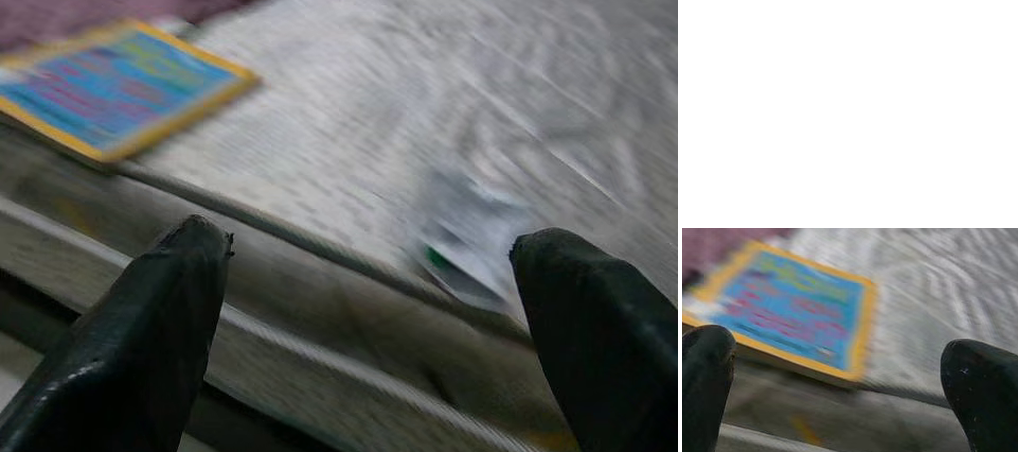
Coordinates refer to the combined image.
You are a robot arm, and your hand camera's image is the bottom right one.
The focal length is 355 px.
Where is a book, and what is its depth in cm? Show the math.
Location: (789, 308)
Edge pixels: (704, 279), (870, 336)
Apparent size = √((870 − 704)² + (336 − 279)²) = 176 px
Real size ≈ 16.5 cm
Distance = focal length × real size / apparent size = 355 × 16.5 / 176 = 33.3 cm
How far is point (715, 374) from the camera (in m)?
0.08
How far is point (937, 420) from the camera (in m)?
0.28
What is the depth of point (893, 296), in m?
0.41
